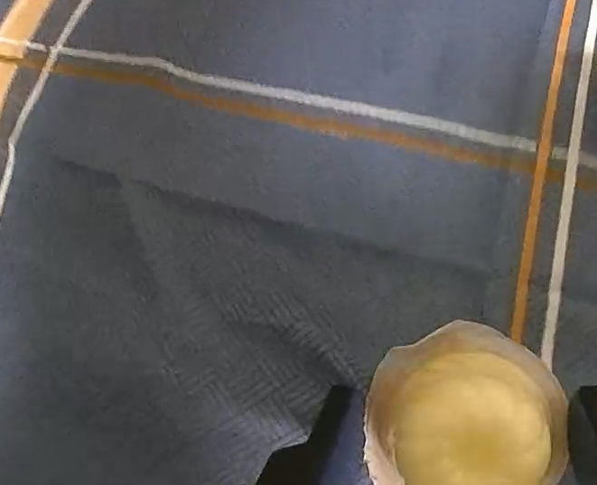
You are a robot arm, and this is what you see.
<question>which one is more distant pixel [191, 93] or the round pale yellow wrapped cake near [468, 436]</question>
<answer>Pixel [191, 93] is farther.</answer>
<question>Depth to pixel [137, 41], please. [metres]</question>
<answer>I'd say 0.200 metres.</answer>
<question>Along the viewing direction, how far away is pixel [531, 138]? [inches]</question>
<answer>I'd estimate 6.3 inches.</answer>
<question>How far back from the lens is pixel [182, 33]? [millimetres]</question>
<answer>It's roughly 196 millimetres from the lens.</answer>
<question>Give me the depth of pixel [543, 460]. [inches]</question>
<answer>Around 3.9 inches.</answer>
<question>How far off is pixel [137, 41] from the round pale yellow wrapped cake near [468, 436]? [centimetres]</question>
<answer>I get 17.9 centimetres.</answer>
